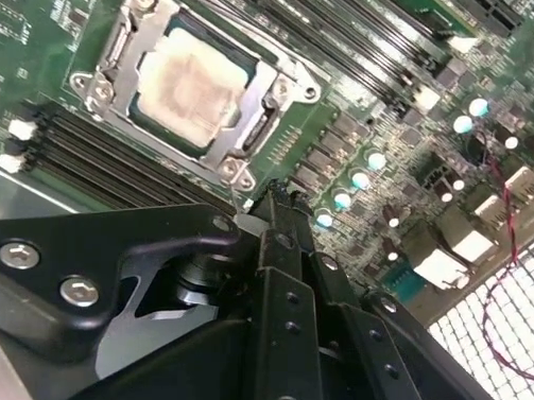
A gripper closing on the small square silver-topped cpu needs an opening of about 48 millimetres.
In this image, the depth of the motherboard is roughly 191 millimetres.
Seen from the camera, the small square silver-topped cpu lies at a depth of 190 millimetres.
